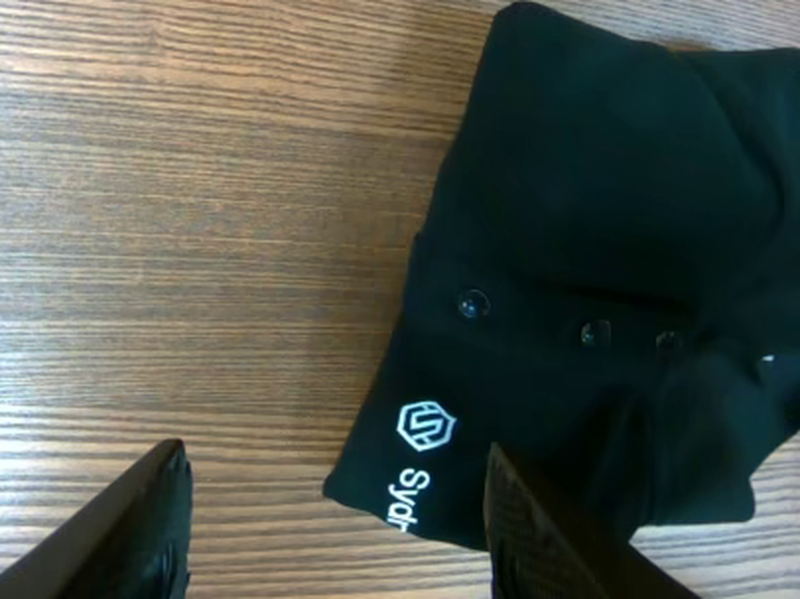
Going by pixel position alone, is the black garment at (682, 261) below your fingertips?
No.
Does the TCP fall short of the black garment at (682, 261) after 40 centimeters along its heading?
no
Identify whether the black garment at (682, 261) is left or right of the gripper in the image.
My answer: right.
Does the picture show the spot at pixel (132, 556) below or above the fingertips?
The spot at pixel (132, 556) appears below the fingertips in the picture.
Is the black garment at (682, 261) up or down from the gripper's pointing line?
Shift down.
